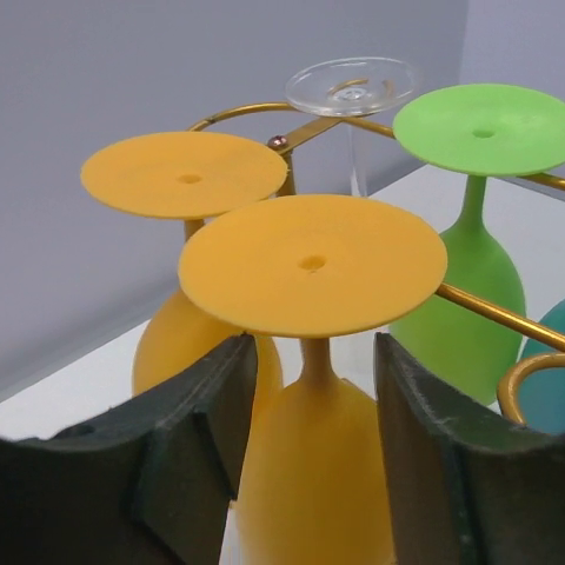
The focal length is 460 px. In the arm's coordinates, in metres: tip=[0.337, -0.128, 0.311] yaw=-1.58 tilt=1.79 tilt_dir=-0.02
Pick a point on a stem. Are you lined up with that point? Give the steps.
Stem: pixel (318, 373)
Where the gripper would land if it went straight down: (315, 337)
Gap right in the picture ≈ 0.000 m
Gap up in the picture ≈ -0.001 m
Picture right, in the arm's axes = (cos(yaw), sin(yaw)) = (cos(-1.58), sin(-1.58)) = (-0.009, -1.000)
Picture up, in the arm's axes = (-sin(yaw), cos(yaw)) = (1.000, -0.009)
Move = gap right * picture right + gap up * picture up = 0.000 * (-0.009, -1.000) + (-0.001) * (1.000, -0.009) = (-0.001, 0.000) m
Target = tip + move = (0.337, -0.128) + (-0.001, 0.000) = (0.336, -0.128) m
Length of the move = sqrt((-0.001)^2 + 0.000^2) = 0.001 m
Lined up (within 0.02 m)? 0.001 < 0.02, so yes
